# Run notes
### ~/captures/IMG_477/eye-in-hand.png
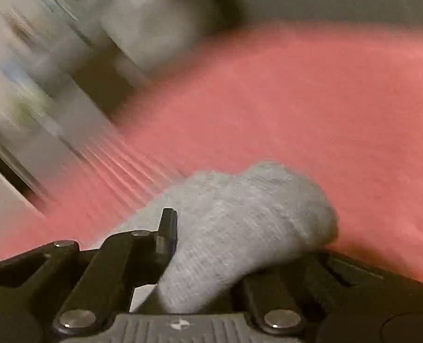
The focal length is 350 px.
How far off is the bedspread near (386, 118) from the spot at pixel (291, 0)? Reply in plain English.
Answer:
Straight-line distance, the spot at pixel (291, 0) to the bedspread near (386, 118): 112.0 cm.
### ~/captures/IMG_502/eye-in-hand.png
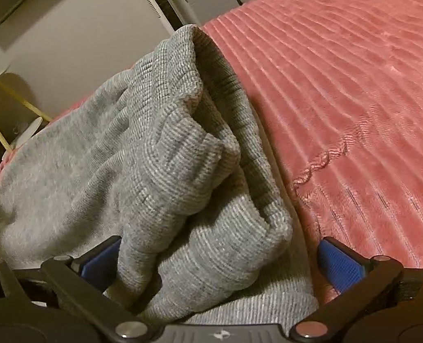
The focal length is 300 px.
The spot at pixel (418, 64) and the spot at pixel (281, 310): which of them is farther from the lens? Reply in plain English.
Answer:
Comparing how far the spot at pixel (418, 64) and the spot at pixel (281, 310) are from the camera, the farther is the spot at pixel (418, 64).
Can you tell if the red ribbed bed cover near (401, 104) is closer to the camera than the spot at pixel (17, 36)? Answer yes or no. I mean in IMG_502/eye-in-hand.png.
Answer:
yes
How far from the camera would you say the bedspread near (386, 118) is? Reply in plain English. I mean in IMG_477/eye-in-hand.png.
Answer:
The bedspread near (386, 118) appears at a camera distance of 23.4 cm.
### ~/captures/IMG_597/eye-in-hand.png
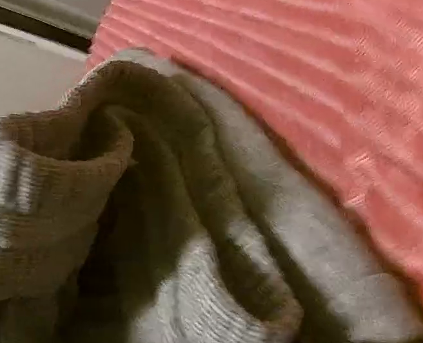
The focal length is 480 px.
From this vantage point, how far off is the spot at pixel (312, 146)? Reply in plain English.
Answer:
The depth of the spot at pixel (312, 146) is 21.9 cm.
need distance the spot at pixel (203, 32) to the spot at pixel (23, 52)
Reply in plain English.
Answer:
Measured point to point, the spot at pixel (203, 32) and the spot at pixel (23, 52) are 161.6 cm apart.
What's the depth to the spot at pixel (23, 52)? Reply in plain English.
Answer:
The estimated depth of the spot at pixel (23, 52) from the camera is 173.7 cm.
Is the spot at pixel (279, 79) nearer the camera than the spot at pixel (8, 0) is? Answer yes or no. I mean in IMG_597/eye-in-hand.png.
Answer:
yes
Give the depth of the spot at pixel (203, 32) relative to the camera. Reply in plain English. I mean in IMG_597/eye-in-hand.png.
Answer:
The spot at pixel (203, 32) lies at roughly 33.8 cm from the camera.
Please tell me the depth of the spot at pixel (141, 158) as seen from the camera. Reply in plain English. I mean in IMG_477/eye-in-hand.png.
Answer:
The depth of the spot at pixel (141, 158) is 42.6 cm.
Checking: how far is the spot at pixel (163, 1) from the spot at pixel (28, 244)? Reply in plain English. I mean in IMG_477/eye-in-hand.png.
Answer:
The distance from the spot at pixel (163, 1) to the spot at pixel (28, 244) is 97.3 cm.
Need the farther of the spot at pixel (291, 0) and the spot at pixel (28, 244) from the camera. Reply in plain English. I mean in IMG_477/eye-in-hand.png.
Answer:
For the spot at pixel (291, 0) versus the spot at pixel (28, 244), the deeper object is the spot at pixel (291, 0).
